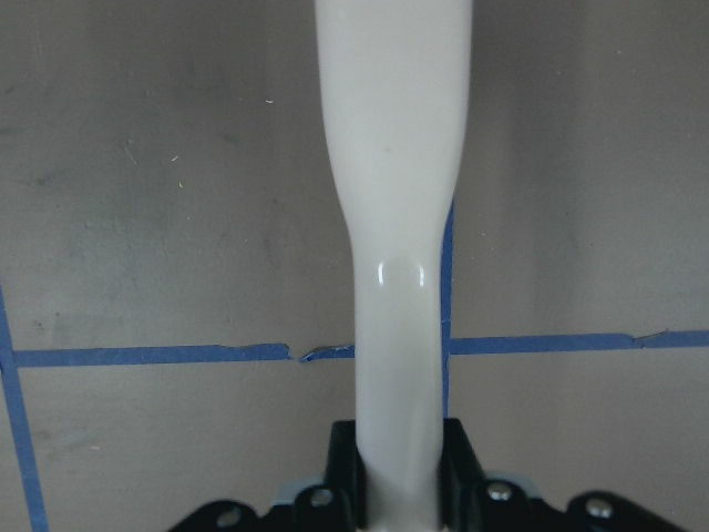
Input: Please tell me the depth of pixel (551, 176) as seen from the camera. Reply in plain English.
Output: 26.2 cm, roughly.
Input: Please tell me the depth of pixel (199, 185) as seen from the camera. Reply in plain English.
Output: 25.8 cm, roughly.
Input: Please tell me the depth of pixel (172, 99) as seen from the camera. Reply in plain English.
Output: 24.7 cm, roughly.
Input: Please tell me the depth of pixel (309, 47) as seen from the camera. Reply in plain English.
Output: 24.3 cm, roughly.
